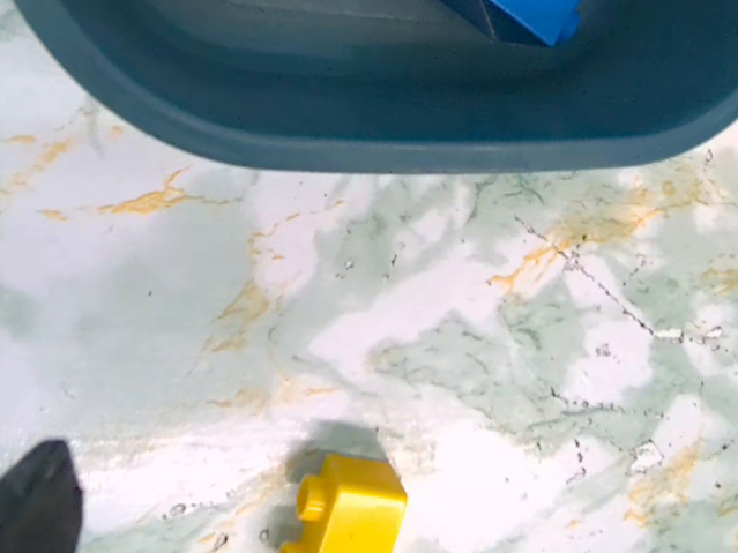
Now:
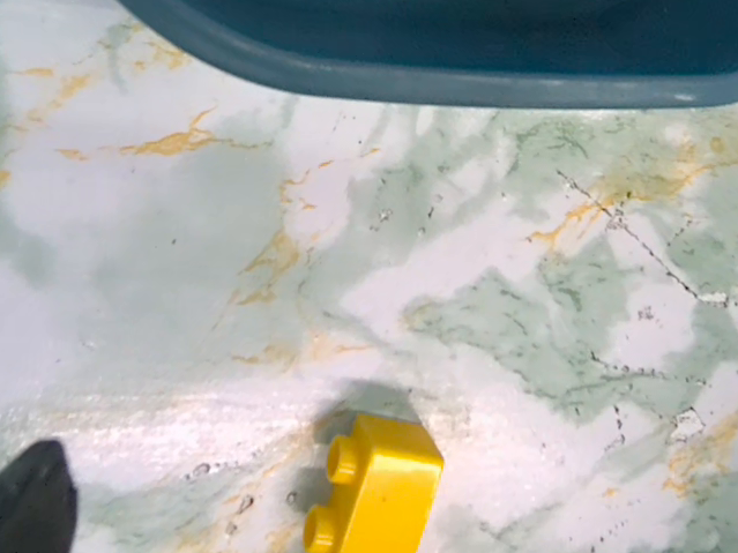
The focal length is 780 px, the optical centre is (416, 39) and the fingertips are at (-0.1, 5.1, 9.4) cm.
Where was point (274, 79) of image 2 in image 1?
[228, 156]
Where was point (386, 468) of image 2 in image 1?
[352, 504]
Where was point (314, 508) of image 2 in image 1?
[285, 545]
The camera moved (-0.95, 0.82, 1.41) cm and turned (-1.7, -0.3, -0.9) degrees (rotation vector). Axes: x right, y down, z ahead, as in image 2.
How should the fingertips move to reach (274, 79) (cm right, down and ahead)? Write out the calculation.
Same point in image 1: (228, 156)
Lens distortion: small, but non-square pixels can throw off triangulation
Depth ≈ 11.5 cm
Right of the camera = (x − centre x) × depth / focal length = (274 − 416) × 11.5 / 780 = -2.1 cm
Down from the camera = (y − centre y) × depth / focal length = (79 − 39) × 11.5 / 780 = 0.6 cm
Offset = (right, down, depth) − fingertips = (-2.1, 0.6, 11.5) − (-0.1, 5.1, 9.4) = (-2.0, -4.5, 2.1) cm
Is that point where the fingertips would close? no
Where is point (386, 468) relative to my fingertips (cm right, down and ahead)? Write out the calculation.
Same point in image 1: (352, 504)
Lens distortion: small
Corrected for the turn = (352, 504) rotated by (1.7, 0.3, 0.9) degrees = (350, 472)
Shift in x = 350 − 386 = -36 px
Pixels from centre = 350 − 416 = -66 px
Depth = (focal length × move right − pixels from centre × move ahead) / shift = (780 × (-0.95) − (-66) × 1.41) / (-36) = (-741 − (-93.06)) / (-36) = -647.94 / (-36) = 18.0 cm
Right of the camera ≈ -0.7 cm
Down from the camera ≈ 9.3 cm
Offset = (right, down, depth) − fingertips = (-0.7, 9.3, 18.0) − (-0.1, 5.1, 9.4) = (-0.6, 4.2, 8.6) cm
Is that point where the fingertips would close? no
